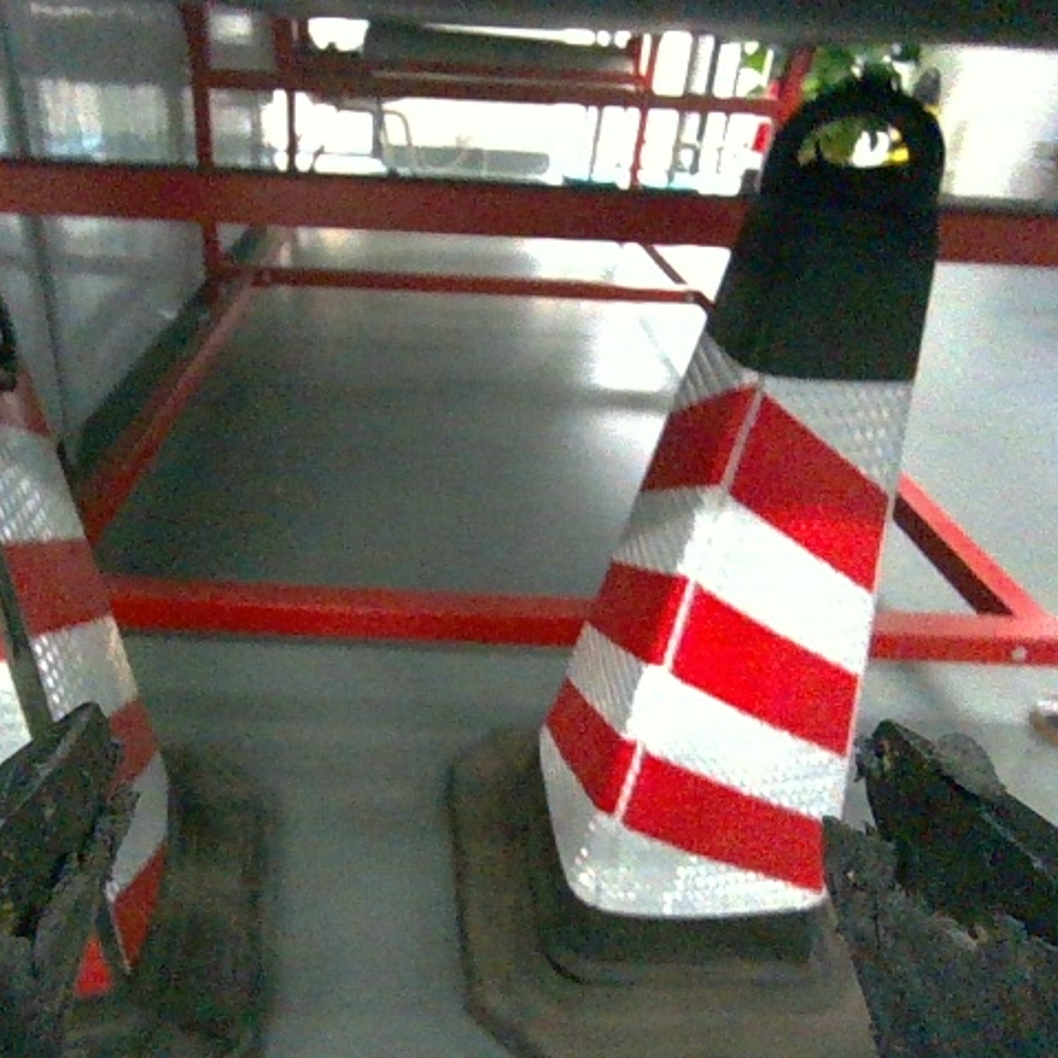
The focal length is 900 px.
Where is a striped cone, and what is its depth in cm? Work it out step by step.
Location: (699, 726)
Edge pixels: (665, 915), (805, 110)
Apparent size = √((805 − 665)² + (915 − 110)²) = 817 px
Actual size ≈ 53.3 cm
Depth = focal length × actual size ÷ apparent size = 900 × 53.3 ÷ 817 = 58.7 cm
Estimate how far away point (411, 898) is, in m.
0.760
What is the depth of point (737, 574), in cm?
55.1
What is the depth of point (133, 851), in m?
0.604
